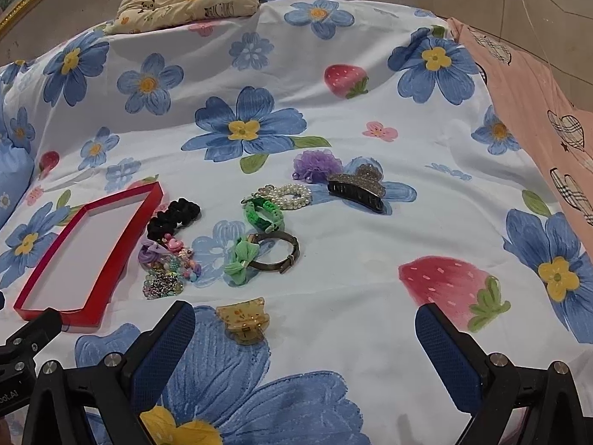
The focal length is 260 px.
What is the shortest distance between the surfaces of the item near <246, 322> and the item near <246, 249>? Approximately 50 millimetres.
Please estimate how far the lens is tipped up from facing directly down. Approximately 53 degrees.
